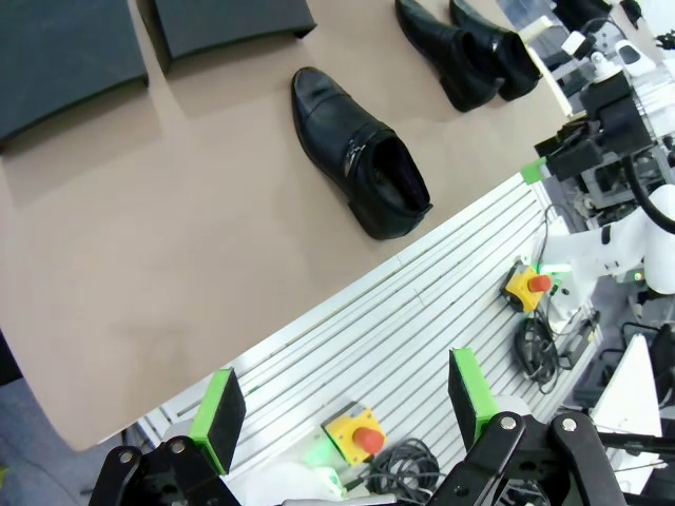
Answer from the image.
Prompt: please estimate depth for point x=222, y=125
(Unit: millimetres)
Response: That's 471 millimetres.

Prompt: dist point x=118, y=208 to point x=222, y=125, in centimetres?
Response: My estimate is 17.1 centimetres.

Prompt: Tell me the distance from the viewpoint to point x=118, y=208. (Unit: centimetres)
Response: It's roughly 40.4 centimetres from the lens.

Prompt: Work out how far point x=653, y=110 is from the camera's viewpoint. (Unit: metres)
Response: Depth: 0.276 metres.

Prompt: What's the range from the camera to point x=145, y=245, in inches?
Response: Somewhere near 16.3 inches.

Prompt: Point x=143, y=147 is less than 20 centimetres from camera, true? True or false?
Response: false

